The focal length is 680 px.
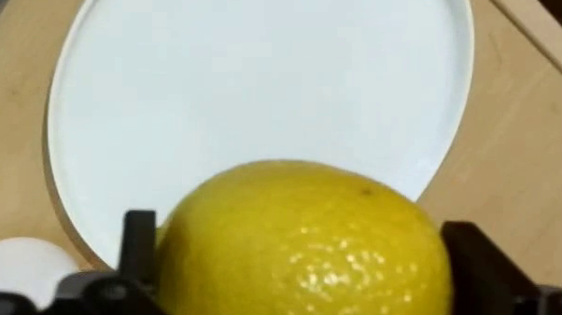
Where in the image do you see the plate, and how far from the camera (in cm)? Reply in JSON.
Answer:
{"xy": [267, 38], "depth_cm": 39.6}

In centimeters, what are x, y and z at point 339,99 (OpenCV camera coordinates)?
(3.5, -3.6, 43.2)

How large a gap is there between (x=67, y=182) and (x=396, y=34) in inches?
8.31

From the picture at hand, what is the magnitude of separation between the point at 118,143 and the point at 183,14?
0.08 metres

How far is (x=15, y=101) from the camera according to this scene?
0.35 metres

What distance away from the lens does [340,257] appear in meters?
0.14

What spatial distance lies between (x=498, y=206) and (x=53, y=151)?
336mm

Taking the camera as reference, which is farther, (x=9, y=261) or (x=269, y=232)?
(x=9, y=261)

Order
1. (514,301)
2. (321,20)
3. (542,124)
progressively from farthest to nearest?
(542,124) → (321,20) → (514,301)

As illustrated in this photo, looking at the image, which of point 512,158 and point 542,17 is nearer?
point 542,17

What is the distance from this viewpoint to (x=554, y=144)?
52.9cm

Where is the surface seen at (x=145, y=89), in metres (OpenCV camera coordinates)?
(-0.076, -0.039, 0.378)

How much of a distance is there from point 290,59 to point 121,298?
30.6 centimetres

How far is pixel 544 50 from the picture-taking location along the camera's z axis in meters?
0.47

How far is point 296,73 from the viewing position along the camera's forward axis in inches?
16.28

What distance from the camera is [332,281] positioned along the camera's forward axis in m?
0.14

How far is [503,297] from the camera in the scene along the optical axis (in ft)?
0.46

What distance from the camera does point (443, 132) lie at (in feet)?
1.49

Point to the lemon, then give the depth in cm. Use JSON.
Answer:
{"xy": [308, 290], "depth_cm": 14.0}
